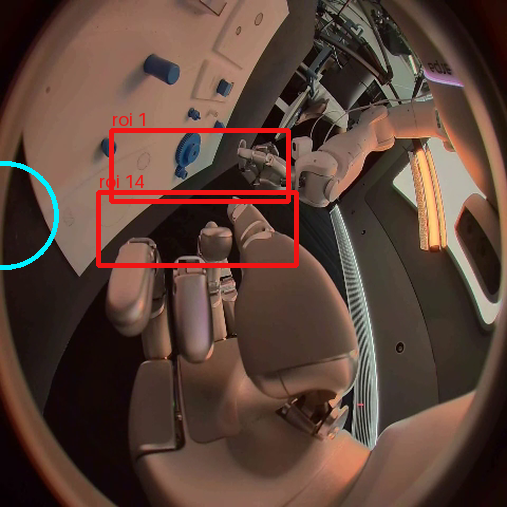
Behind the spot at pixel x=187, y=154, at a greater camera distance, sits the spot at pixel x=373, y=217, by 58.4 inches.
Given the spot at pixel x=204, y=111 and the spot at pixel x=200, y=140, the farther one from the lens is the spot at pixel x=200, y=140.
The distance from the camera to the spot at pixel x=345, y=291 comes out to 64.0 inches.
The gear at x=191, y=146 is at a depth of 8.7 inches.
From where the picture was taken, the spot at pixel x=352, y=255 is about 70.6 inches away.
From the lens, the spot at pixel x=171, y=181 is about 10.3 inches away.
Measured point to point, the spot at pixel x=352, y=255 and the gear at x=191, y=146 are 89.8 inches apart.
